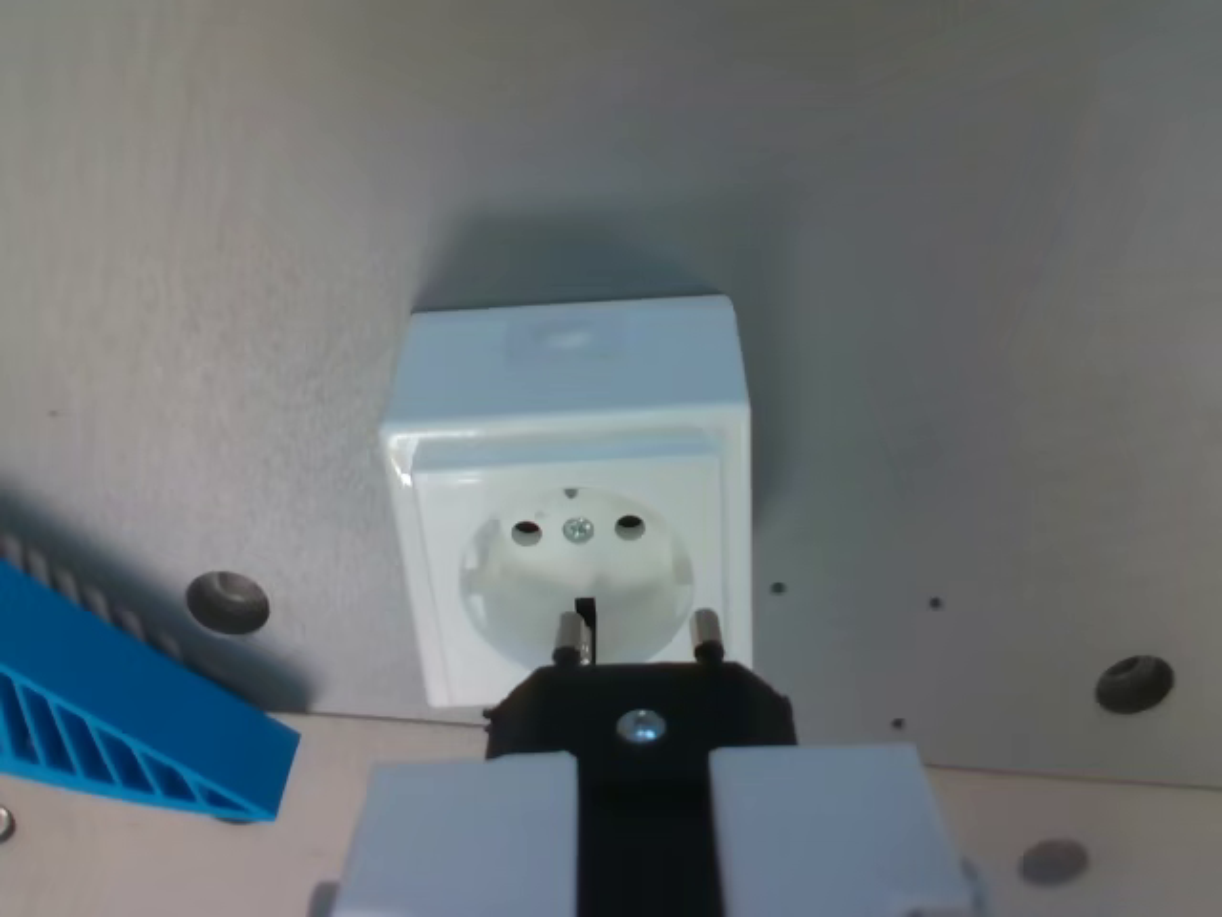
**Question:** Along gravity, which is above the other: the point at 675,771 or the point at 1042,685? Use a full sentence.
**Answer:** Of the point at 675,771 and the point at 1042,685, the point at 675,771 is higher.

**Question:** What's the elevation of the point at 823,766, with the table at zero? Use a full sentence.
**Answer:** Measured up from the table, the point at 823,766 is at 130 millimeters.

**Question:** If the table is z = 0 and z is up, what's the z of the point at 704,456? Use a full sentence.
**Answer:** The point at 704,456 is 46 millimeters above the table.

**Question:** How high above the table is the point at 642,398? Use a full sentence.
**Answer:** Measured up from the table, the point at 642,398 is at 39 millimeters.

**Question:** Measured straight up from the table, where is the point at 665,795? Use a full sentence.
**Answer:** The point at 665,795 is 130 millimeters above the table.

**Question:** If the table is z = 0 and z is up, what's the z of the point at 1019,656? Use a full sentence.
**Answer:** Measured up from the table, the point at 1019,656 is at 0 millimeters.

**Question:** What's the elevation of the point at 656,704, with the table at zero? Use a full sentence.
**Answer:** Measured up from the table, the point at 656,704 is at 119 millimeters.

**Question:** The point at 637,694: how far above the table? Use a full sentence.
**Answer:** Relative to the table, the height of the point at 637,694 is 117 millimeters.

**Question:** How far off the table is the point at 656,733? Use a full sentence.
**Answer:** Measured up from the table, the point at 656,733 is at 123 millimeters.

